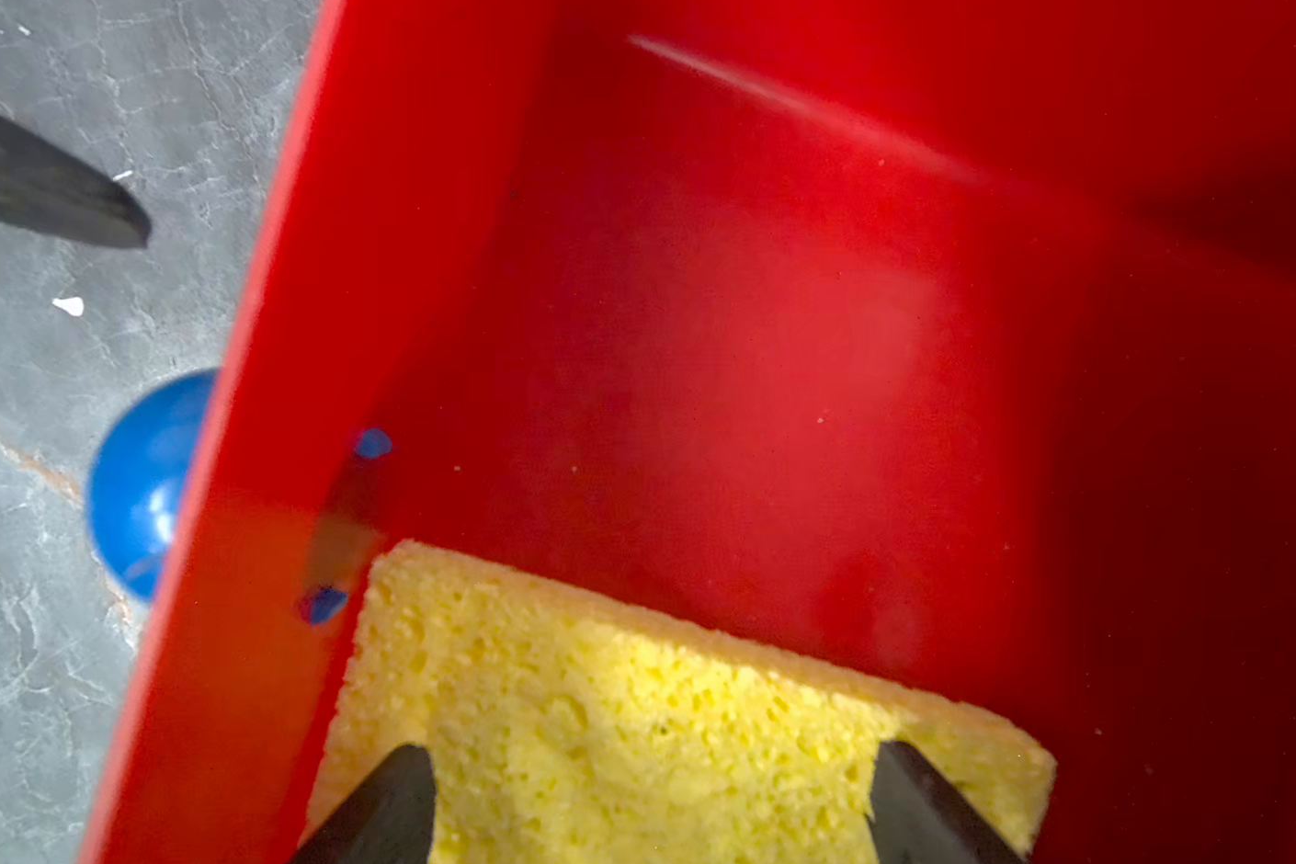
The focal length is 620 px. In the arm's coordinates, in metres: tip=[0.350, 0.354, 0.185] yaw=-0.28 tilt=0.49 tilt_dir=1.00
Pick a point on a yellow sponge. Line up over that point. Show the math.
Yellow sponge: pixel (656, 758)
Spot straight below the gripper: (651, 744)
Offset right in the image ≈ 0.002 m
Offset up in the image ≈ -0.003 m
Image right, in the arm's axes = (cos(yaw), sin(yaw)) = (cos(-0.28), sin(-0.28)) = (0.961, -0.276)
Image up, in the arm's axes = (-sin(yaw), cos(yaw)) = (0.276, 0.961)
Move = offset right * image right + offset up * image up = 0.002 * (0.961, -0.276) + (-0.003) * (0.276, 0.961) = (0.001, -0.003) m
Goal = tip + move = (0.350, 0.354) + (0.001, -0.003) = (0.351, 0.351) m
Length of the move = sqrt(0.001^2 + (-0.003)^2) = 0.003 m
Lined up already (within 0.02 m)? 0.003 < 0.02, so yes
